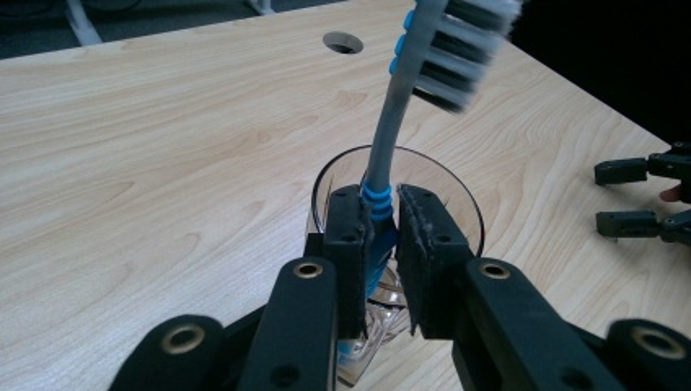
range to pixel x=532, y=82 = 46 centimetres.
